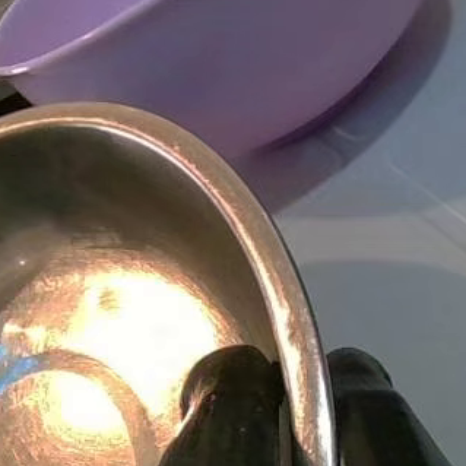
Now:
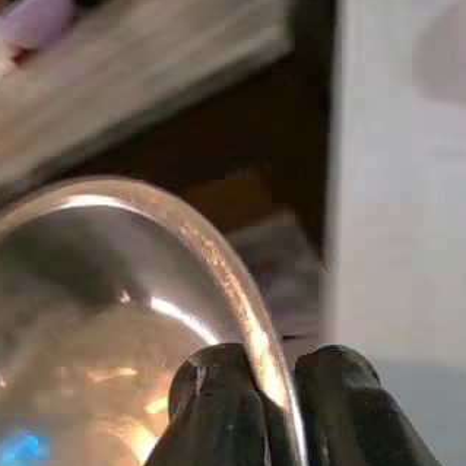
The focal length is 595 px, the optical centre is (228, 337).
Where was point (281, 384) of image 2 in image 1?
moved
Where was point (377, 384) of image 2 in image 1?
on the gripper
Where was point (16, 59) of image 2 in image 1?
out of view
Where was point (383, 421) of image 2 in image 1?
on the gripper
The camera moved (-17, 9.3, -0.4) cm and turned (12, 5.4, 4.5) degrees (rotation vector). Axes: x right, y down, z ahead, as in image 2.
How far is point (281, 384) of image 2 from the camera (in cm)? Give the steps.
In image 1: it moved, so can't triangulate
Estimated depth ~ 8.2 cm
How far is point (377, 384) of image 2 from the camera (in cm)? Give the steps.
In image 1: it moves with the camera, so can't triangulate
Estimated depth ~ 8.1 cm
